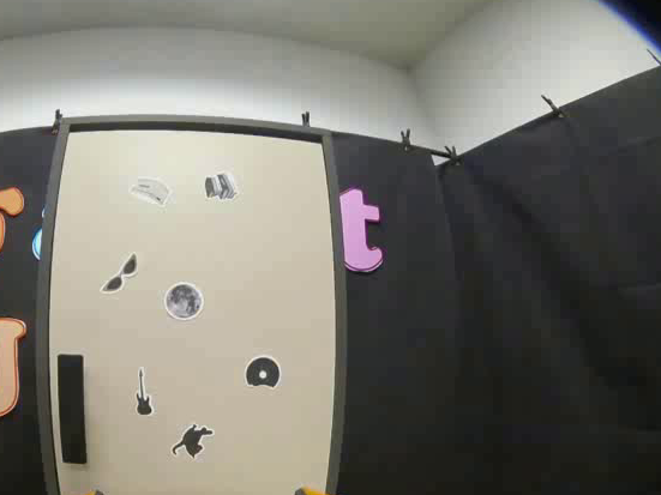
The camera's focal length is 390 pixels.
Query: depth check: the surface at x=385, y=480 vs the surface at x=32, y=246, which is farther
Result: The more distant is the surface at x=385, y=480.
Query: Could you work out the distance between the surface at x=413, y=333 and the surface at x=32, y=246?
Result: They're about 1.123m apart.
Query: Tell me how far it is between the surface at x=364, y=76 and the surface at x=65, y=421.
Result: Straight line: 1.973m.
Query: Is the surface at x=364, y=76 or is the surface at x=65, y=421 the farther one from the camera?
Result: The surface at x=364, y=76, it's more distant.
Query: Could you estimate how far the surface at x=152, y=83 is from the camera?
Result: Looks like 1.279m.
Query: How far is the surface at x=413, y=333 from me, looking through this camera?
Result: I'd estimate 1.163m.
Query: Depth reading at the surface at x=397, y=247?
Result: That's 1.224m.
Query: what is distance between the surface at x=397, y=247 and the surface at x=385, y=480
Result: Around 0.818m.
